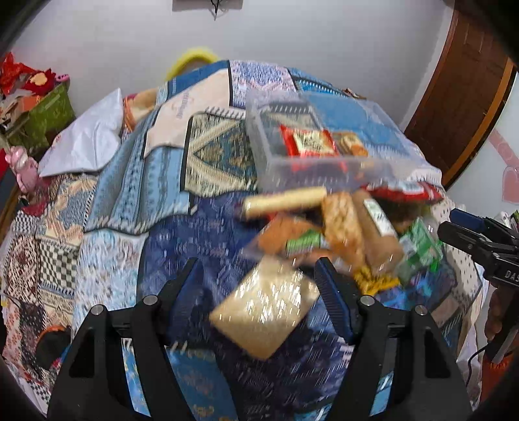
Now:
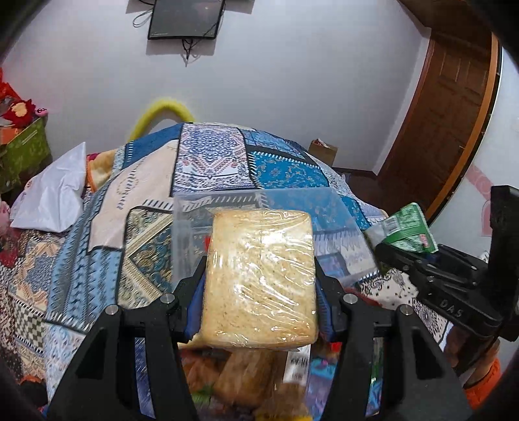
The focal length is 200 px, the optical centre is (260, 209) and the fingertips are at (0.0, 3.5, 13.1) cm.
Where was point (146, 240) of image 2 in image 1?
[210, 139]
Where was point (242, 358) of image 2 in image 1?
[338, 209]
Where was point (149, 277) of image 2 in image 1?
[216, 166]
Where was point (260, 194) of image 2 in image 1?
[312, 108]
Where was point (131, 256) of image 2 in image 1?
[195, 152]
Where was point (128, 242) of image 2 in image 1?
[191, 141]
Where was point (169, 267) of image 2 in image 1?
[238, 156]
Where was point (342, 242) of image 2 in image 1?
[386, 154]
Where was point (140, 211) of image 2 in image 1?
[202, 116]
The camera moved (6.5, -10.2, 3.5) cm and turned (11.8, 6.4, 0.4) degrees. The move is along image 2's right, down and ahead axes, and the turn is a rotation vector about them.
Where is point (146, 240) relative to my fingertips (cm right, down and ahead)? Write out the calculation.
In image 1: (210, 139)
Lens distortion: too large to triangulate
Depth ≈ 28.5 cm
Right of the camera ≈ -18.6 cm
Down from the camera ≈ 5.1 cm
Offset = (right, down, depth) − fingertips = (-18.6, 5.1, 28.5) − (0.0, 3.5, 13.1) = (-18.6, 1.6, 15.4) cm
If I closed now, would that point be between the fingertips? no
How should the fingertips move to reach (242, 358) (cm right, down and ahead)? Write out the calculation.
In image 1: (338, 209)
Lens distortion: too large to triangulate
Depth ≈ 14.5 cm
Right of the camera ≈ -1.6 cm
Down from the camera ≈ 13.7 cm
Offset = (right, down, depth) − fingertips = (-1.6, 13.7, 14.5) − (0.0, 3.5, 13.1) = (-1.6, 10.2, 1.4) cm
If I closed now, would that point be between the fingertips? no
